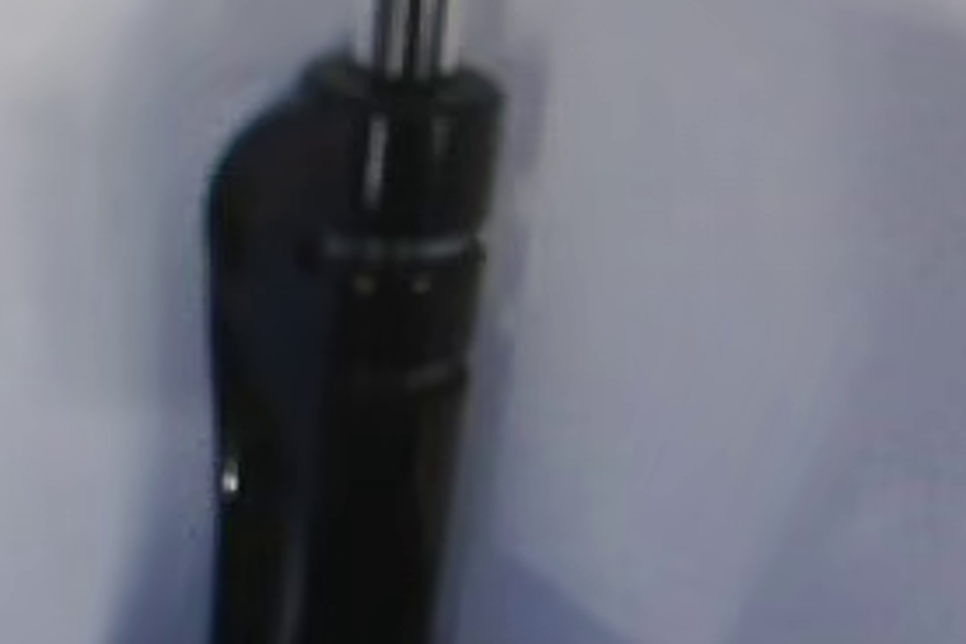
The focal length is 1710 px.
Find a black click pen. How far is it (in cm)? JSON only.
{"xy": [351, 190], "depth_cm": 9.0}
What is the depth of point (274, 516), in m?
0.10
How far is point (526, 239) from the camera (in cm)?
10.0
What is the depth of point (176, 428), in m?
0.11
